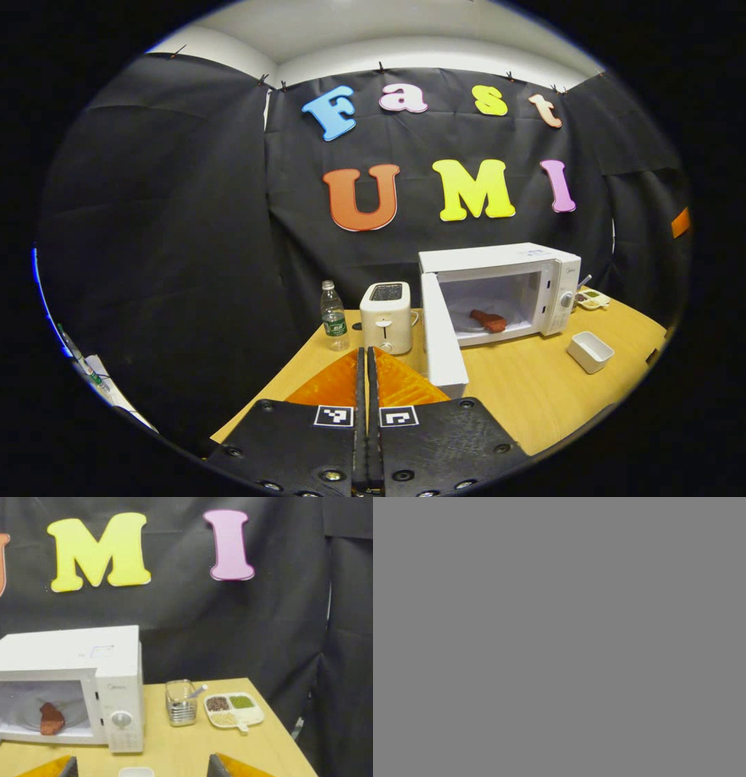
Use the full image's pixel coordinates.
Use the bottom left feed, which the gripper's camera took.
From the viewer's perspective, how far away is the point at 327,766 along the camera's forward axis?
40.08 inches

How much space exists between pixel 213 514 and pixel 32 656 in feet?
2.65

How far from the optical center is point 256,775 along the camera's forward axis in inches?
4.30

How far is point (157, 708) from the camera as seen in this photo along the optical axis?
752 mm

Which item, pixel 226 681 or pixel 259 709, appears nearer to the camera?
pixel 259 709

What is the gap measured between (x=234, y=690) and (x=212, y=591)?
1.327ft

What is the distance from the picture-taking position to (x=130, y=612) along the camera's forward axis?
3.052 ft

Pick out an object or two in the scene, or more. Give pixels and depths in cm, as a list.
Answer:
- cutlery holder (180, 701): 68.4 cm
- white microwave (66, 654): 52.7 cm

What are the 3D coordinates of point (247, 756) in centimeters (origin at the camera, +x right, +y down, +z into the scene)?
(16.1, 31.5, 55.5)

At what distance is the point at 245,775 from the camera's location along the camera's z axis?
0.11m

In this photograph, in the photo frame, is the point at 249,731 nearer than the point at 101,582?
Yes

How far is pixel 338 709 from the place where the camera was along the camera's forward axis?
39.29 inches

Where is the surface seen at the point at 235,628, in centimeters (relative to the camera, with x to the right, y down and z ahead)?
(19.2, -3.7, 100.1)

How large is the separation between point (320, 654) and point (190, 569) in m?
0.73

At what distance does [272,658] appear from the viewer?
1.06m

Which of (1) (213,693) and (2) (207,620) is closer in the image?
(1) (213,693)

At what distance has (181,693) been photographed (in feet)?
2.34

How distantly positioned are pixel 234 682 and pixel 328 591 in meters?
0.62
